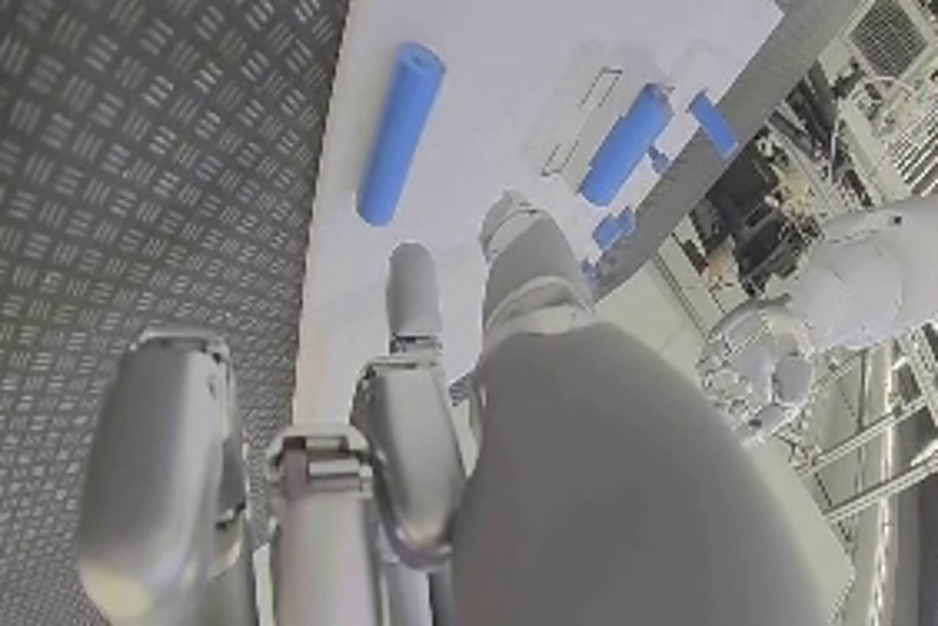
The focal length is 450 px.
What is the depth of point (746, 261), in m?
1.59
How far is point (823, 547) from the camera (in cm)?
112.8
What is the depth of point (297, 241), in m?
0.17
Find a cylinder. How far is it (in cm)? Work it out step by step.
Location: (404, 131)
Opposite edges: (375, 226), (424, 49)
Apparent size = sqrt((424 - 375)**2 + (226 - 49)**2) = 184 px
True size ~ 5.7 cm
Depth = focal length * true size / apparent size = 450 * 5.7 / 184 = 13.9 cm
